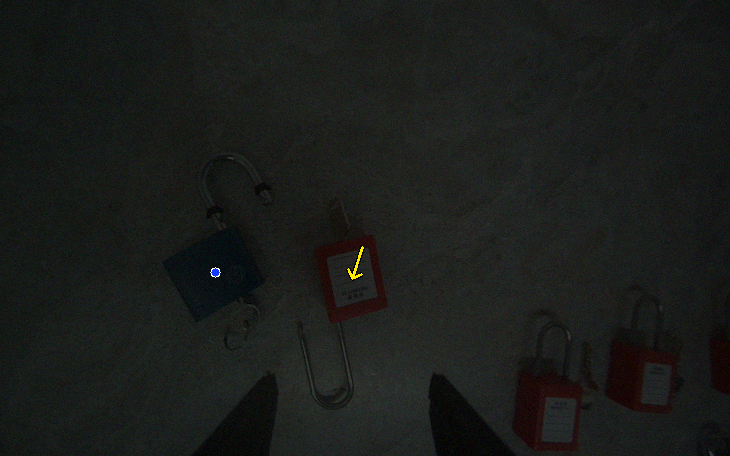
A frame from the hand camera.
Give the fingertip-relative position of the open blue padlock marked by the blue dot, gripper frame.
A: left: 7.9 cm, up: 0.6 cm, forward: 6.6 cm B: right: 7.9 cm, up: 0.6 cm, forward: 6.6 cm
A

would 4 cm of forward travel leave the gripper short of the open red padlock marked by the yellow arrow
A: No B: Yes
B

